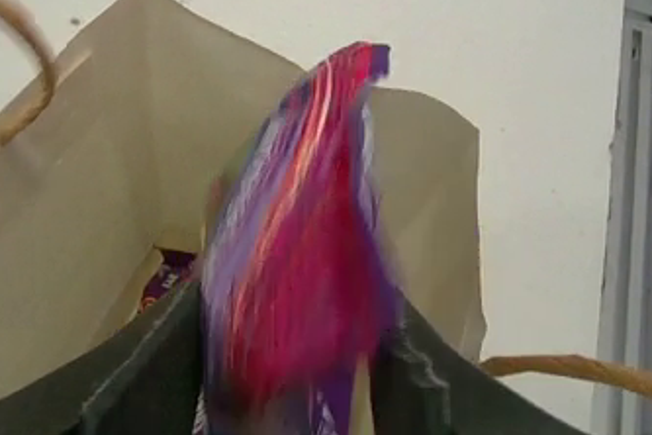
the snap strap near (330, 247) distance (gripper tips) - snap strap not found
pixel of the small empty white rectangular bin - not in view
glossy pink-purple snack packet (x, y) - (300, 226)
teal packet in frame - no
